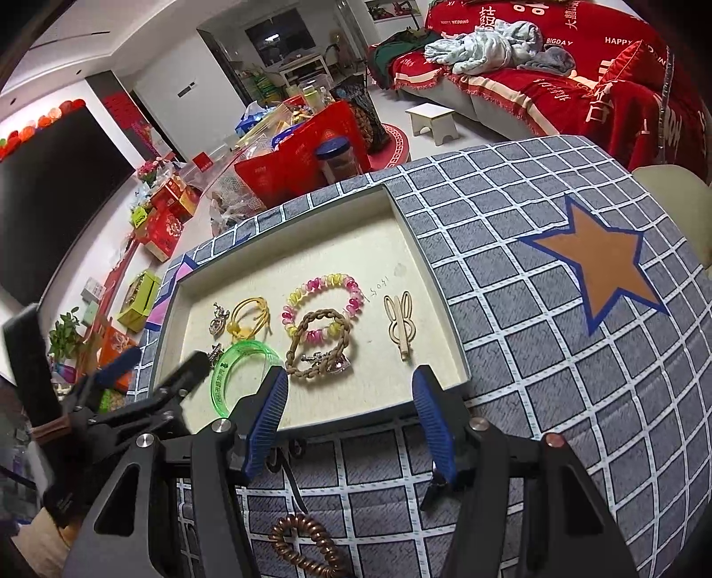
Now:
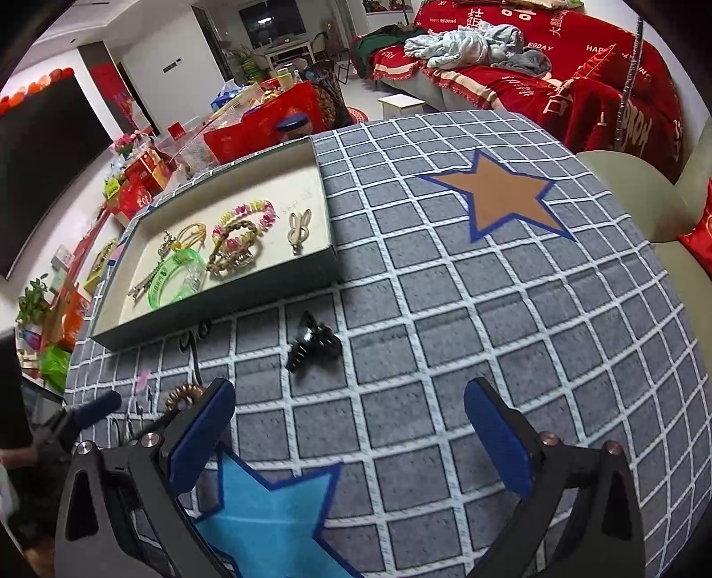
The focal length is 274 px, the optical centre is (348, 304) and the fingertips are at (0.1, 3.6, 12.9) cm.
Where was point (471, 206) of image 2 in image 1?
[582, 284]
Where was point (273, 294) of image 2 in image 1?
[387, 416]
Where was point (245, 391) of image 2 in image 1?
[366, 524]
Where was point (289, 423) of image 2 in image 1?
[421, 552]
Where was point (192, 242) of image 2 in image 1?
[256, 328]
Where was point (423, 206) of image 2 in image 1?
[536, 285]
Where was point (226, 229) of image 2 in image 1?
[304, 319]
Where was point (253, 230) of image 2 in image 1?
[342, 322]
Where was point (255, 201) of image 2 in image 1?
[331, 275]
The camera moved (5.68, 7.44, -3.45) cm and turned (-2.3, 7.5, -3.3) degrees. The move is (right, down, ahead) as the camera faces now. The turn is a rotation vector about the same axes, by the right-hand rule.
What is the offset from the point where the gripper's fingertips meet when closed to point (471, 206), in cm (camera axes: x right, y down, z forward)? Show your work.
In image 1: (582, 284)
Lens distortion: too large to triangulate
Depth by eye ≈ 21.7 cm
Right of the camera ≈ 11.0 cm
Down from the camera ≈ -8.7 cm
From the fingertips = (right, down, depth) - fingertips = (11.0, -8.7, 21.7) - (0.1, 3.6, 12.9) = (10.9, -12.3, 8.8) cm
Between the fingers? no
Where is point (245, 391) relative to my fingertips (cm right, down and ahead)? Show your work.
In image 1: (366, 524)
Lens distortion: too large to triangulate
Depth by eye ≈ 17.2 cm
Right of the camera ≈ -7.1 cm
Down from the camera ≈ 6.0 cm
From the fingertips = (right, down, depth) - fingertips = (-7.1, 6.0, 17.2) - (0.1, 3.6, 12.9) = (-7.2, 2.4, 4.3) cm
Between the fingers? no
